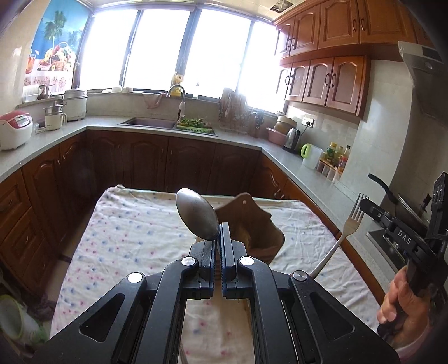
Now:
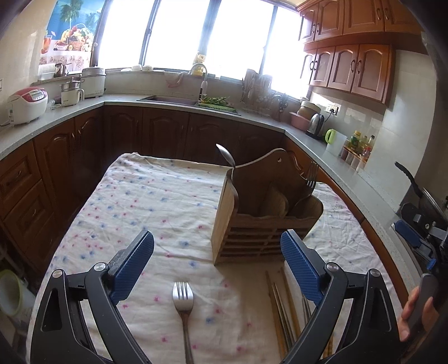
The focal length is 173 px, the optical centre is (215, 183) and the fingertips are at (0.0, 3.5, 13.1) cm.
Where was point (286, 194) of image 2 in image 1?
[250, 231]
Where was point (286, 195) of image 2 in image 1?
[250, 231]
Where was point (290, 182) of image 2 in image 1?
[255, 218]
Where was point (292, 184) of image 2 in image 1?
[257, 219]
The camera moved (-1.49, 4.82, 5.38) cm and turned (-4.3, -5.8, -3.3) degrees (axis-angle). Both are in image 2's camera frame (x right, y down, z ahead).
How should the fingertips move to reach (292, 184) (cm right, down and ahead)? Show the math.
Match in image 1: (257, 219)
Lens distortion: too large to triangulate
Depth ≈ 25.7 cm
Right of the camera ≈ 12.3 cm
Down from the camera ≈ 0.0 cm
Offset = (right, down, depth) - fingertips = (12.3, 0.0, 25.7) - (0.0, 3.5, 13.1) = (12.3, -3.5, 12.6) cm
Is that point where the fingertips would close? no
